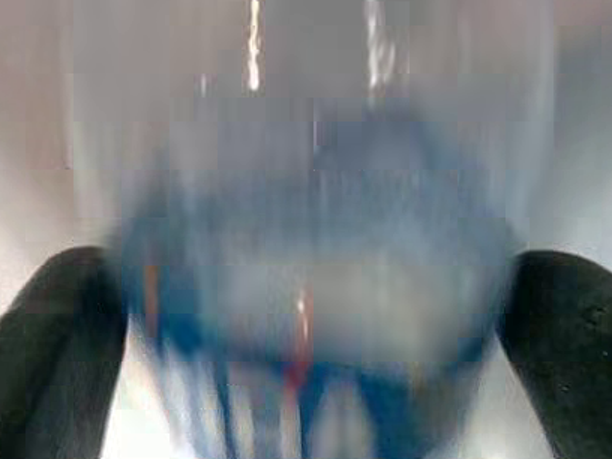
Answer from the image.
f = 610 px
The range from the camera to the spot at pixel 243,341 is 8 cm.
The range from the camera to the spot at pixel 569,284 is 8 cm.
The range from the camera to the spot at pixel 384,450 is 8 cm.
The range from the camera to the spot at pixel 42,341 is 7 cm.
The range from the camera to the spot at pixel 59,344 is 7 cm.
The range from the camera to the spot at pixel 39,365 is 6 cm.
